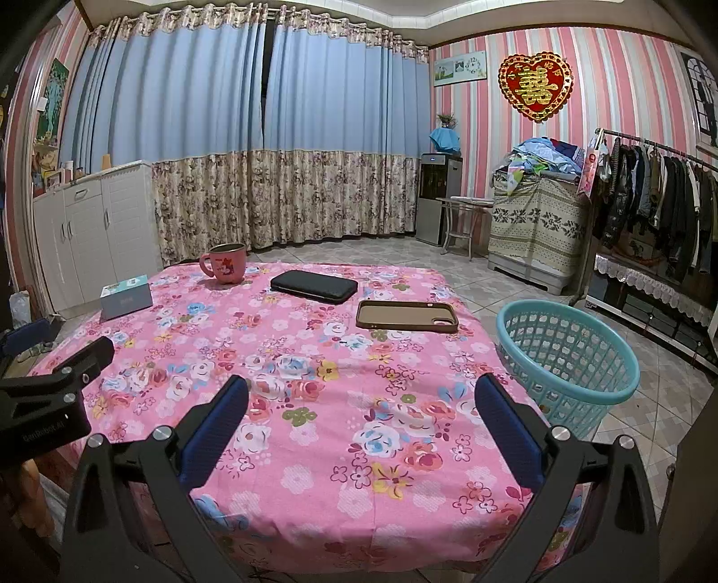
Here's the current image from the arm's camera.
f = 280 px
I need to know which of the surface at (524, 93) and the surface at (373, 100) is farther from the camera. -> The surface at (373, 100) is further away.
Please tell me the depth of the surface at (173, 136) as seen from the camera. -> It's roughly 1.62 m from the lens.
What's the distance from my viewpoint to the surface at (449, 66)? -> It's roughly 2.31 m from the lens.
